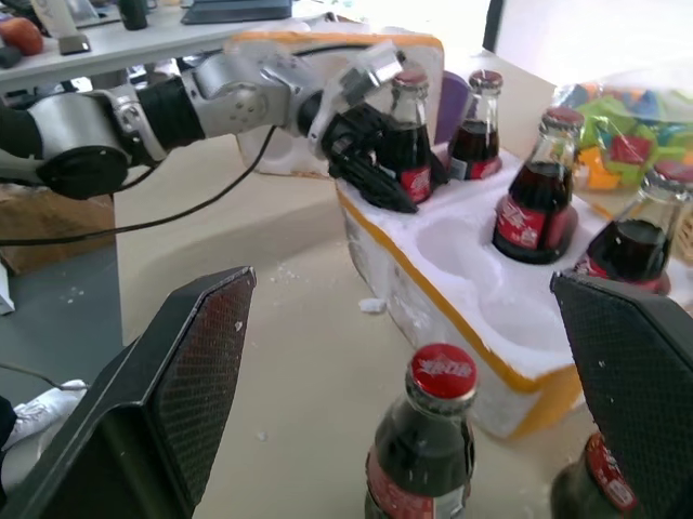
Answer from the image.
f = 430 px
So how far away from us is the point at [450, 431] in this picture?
18 cm

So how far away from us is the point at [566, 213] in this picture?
33 cm

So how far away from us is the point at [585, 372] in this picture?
9 cm

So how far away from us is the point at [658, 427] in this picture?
7 cm

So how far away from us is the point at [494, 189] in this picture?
39 cm

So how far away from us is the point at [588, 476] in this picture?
23 cm

